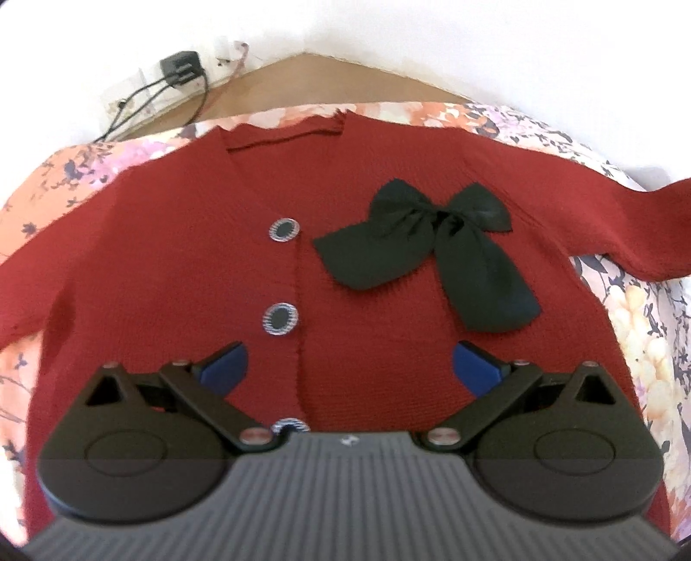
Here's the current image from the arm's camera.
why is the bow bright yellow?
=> The bow isn't yellow, it's a very dark, nearly black colour.
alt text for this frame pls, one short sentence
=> A red knitted garment with a dark bow is spread out on a floral surface in front of a gripper.
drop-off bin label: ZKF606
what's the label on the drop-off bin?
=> The drop-off bin label is ZKF606.
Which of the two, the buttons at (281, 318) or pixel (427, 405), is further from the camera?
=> the buttons at (281, 318)
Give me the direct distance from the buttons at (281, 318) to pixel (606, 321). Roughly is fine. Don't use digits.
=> twenty-two centimetres
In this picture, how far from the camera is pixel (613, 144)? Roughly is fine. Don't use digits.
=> thirty centimetres
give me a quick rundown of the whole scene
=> A red long-sleeved knit top with round buttons and a dark bow lies spread out on a floral cloth. Behind it are a white wall and a black plug with cables at the upper left. The dark gripper fills the bottom of the view, with a blue-tipped finger on each side.
